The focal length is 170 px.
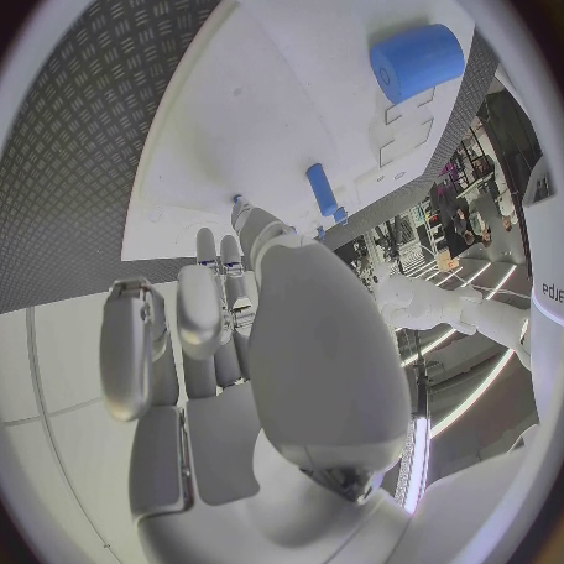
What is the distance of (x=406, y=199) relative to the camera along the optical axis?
0.415 metres

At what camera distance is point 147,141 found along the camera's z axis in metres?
0.065

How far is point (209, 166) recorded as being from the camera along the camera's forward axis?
0.345ft

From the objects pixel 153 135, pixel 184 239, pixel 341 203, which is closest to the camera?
pixel 153 135

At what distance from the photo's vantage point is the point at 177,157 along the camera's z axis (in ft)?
0.279

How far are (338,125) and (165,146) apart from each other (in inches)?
5.22

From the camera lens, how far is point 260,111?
0.083 metres

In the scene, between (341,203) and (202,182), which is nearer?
(202,182)

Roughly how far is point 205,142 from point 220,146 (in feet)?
0.036

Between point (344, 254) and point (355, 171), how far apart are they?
1799mm

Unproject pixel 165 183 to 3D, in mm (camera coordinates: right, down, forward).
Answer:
(-87, -59, 97)

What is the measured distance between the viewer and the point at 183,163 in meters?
0.092

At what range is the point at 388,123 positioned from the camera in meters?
0.106

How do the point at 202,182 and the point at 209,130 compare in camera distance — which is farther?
the point at 202,182

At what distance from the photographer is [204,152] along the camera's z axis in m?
0.093

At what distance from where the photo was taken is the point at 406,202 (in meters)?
0.440

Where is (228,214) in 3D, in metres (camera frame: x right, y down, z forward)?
(-0.059, -0.060, 0.173)

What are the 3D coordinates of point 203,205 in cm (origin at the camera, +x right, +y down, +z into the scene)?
(-7.5, -5.9, 14.2)

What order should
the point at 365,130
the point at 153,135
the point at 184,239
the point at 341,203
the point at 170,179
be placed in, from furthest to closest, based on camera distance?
1. the point at 341,203
2. the point at 184,239
3. the point at 365,130
4. the point at 170,179
5. the point at 153,135

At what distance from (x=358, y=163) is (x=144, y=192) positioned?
0.735ft

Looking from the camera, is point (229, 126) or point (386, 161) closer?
point (229, 126)

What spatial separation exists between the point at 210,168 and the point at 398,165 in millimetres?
259

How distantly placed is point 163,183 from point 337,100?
138 millimetres
